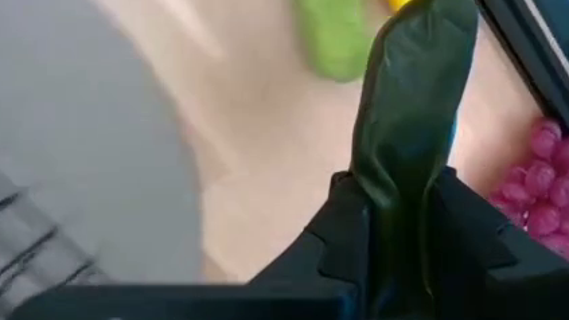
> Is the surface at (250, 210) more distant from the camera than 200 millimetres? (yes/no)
Yes
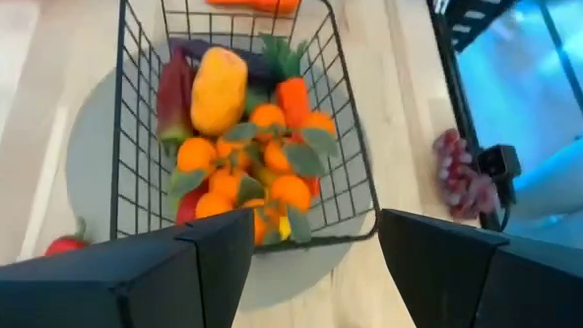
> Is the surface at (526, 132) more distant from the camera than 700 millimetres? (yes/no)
Yes
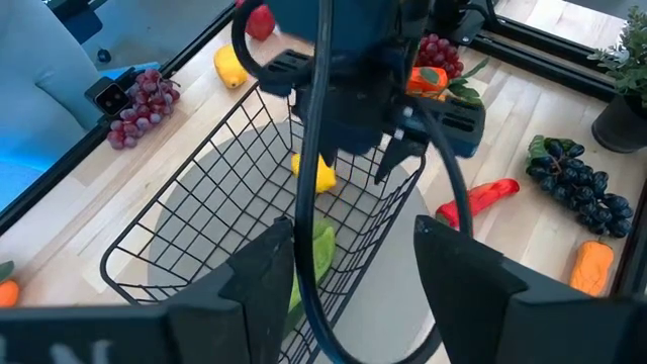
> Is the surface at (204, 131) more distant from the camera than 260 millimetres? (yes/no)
Yes
